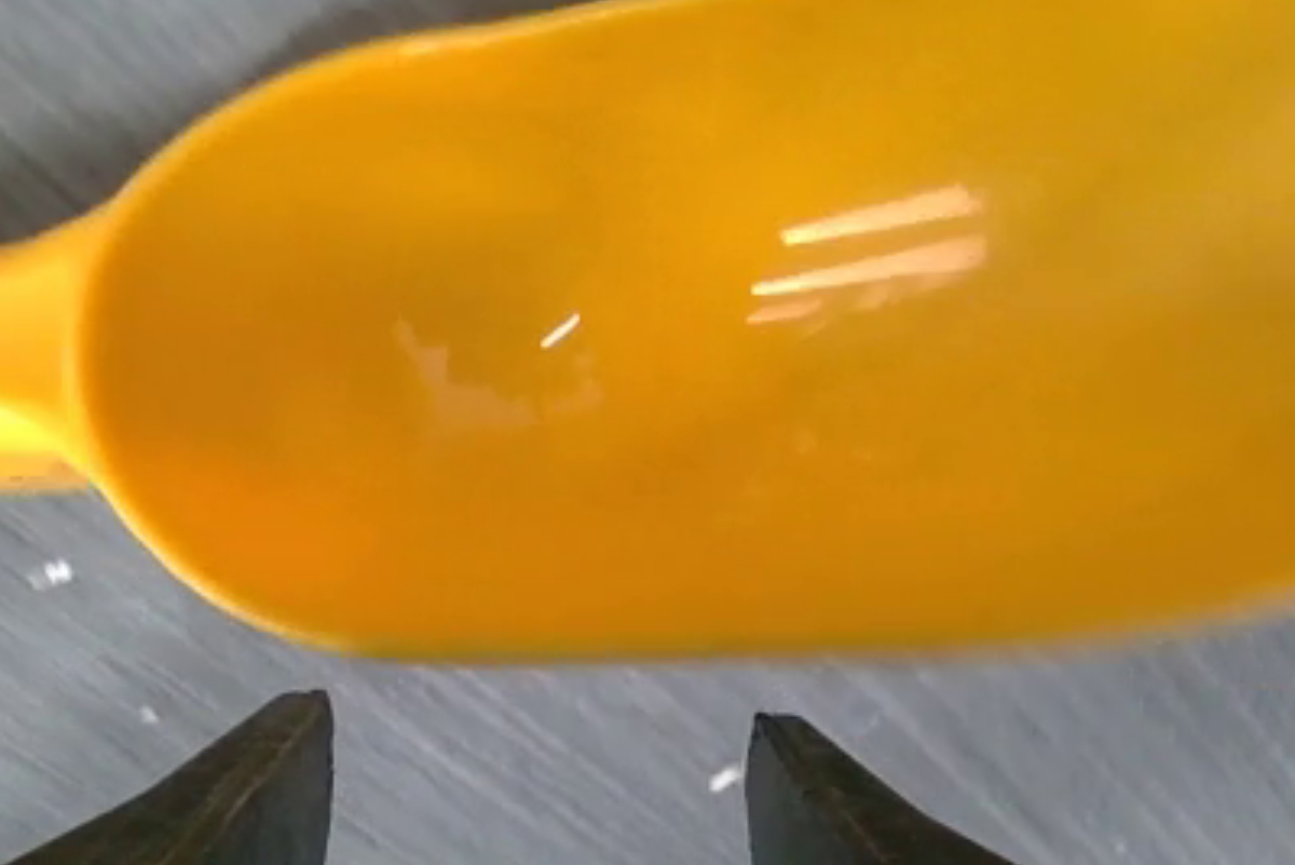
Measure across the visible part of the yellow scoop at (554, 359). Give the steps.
Real size: about 6.5 cm
Edges: (529, 20), (576, 657)
Apparent size = sqrt((576 - 529)^2 + (657 - 20)^2) = 639 px
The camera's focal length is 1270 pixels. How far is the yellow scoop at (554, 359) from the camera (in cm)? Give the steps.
Depth = focal length * real size / apparent size = 1270 * 6.5 / 639 = 12.9 cm
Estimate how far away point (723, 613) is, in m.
0.140
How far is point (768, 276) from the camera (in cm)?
13.2
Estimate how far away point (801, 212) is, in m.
0.128
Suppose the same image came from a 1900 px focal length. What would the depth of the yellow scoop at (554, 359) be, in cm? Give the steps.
Depth = focal length * real size / apparent size = 1900 * 6.5 / 639 = 19.3 cm
